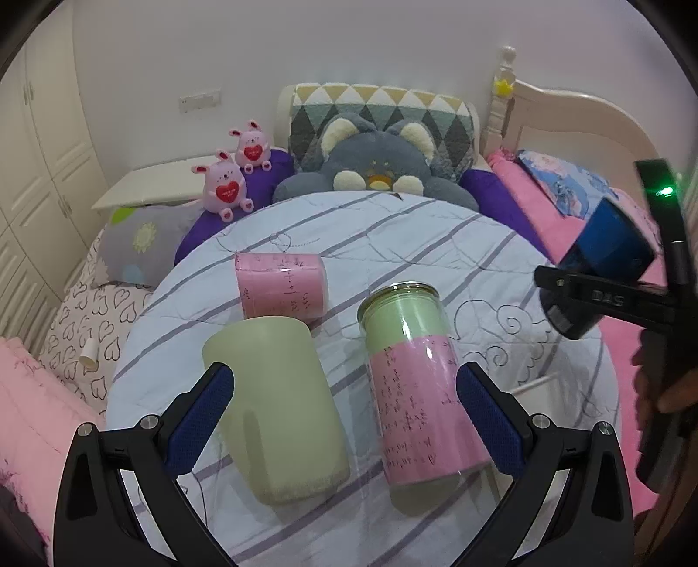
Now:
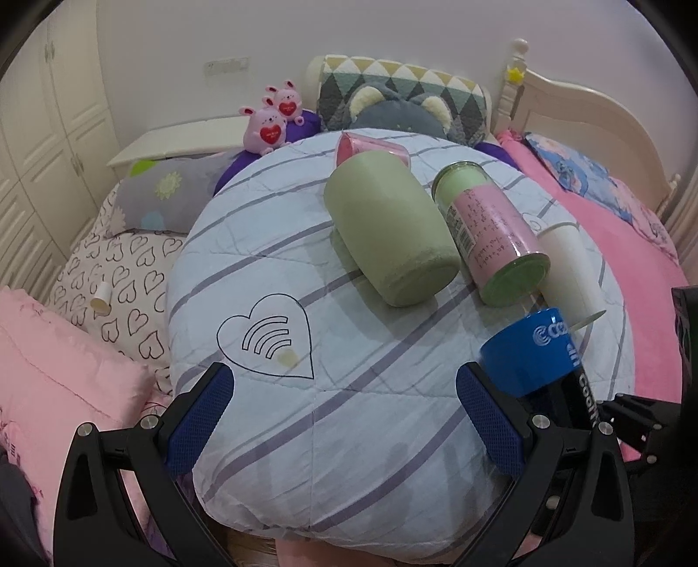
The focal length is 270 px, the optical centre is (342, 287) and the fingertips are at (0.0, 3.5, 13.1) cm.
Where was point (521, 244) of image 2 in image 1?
[435, 458]
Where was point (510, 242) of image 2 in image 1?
[421, 454]
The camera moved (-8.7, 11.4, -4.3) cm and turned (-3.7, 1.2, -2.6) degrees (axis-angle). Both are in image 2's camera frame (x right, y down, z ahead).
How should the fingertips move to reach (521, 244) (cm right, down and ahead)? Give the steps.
Same point in image 1: (435, 458)
Lens distortion: too large to triangulate
Depth by eye ≈ 16.2 cm
Right of the camera ≈ 12.9 cm
Down from the camera ≈ -3.1 cm
Offset = (right, down, depth) - fingertips = (12.9, -3.1, 16.2) - (0.0, 3.5, 13.1) = (12.9, -6.6, 3.1) cm
Between the fingers? no
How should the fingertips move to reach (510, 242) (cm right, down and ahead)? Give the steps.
Same point in image 1: (421, 454)
Lens distortion: too large to triangulate
Depth by eye ≈ 16.6 cm
Right of the camera ≈ 12.1 cm
Down from the camera ≈ -3.2 cm
Offset = (right, down, depth) - fingertips = (12.1, -3.2, 16.6) - (0.0, 3.5, 13.1) = (12.1, -6.7, 3.5) cm
Between the fingers? no
